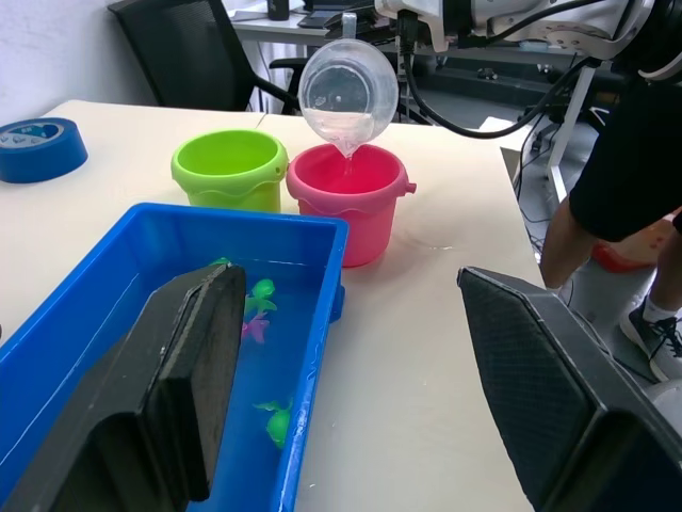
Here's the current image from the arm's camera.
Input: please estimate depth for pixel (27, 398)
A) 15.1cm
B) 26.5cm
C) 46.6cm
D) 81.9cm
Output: B
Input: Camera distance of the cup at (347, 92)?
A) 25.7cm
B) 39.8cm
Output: B
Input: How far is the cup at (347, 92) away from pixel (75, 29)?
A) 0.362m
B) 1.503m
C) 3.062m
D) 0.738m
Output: D
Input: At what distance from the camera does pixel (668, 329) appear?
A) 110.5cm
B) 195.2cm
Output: A
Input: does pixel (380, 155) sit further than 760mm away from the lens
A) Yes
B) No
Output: B
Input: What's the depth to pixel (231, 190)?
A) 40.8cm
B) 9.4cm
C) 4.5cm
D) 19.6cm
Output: A
